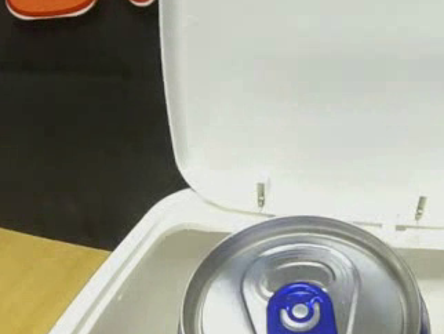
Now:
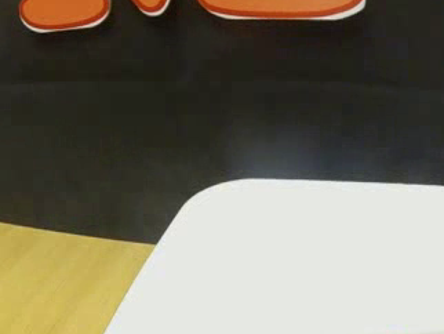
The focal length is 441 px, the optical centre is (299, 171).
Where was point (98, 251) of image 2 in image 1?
[72, 258]
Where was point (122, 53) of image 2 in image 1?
[106, 44]
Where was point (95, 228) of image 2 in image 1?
[73, 234]
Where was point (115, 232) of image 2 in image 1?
[92, 240]
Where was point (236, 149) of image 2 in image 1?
hidden
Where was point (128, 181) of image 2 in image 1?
[106, 183]
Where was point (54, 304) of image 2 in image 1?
[21, 308]
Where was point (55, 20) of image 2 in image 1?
[41, 6]
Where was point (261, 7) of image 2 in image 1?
hidden
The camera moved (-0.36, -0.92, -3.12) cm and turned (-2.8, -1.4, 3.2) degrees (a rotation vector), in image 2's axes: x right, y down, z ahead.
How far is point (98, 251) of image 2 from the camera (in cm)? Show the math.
Same point in image 1: (72, 258)
Lens distortion: too large to triangulate
Depth ~ 68.0 cm
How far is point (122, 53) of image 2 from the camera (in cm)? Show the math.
Same point in image 1: (106, 44)
Lens distortion: too large to triangulate
Depth ~ 40.5 cm
